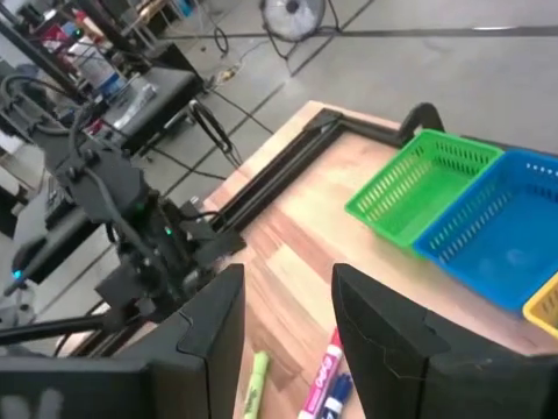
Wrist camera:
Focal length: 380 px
L/R of the yellow bin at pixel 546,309 w.r.t. gripper: Right
Cam view up-or-down from the tool axis for the green-capped marker at pixel 257,389: Down
fingertip centering move for the pink marker at pixel 333,359: Right: 3.0 inches, down: 9.4 inches
the green-capped marker at pixel 257,389 approach depth from the fingertips: 9.7 inches
the green-capped marker at pixel 257,389 lateral position vs fingertips: Left: 0.2 inches
the blue dry-erase marker at pixel 340,393 lateral displacement from the gripper axis: Right: 3.1 inches
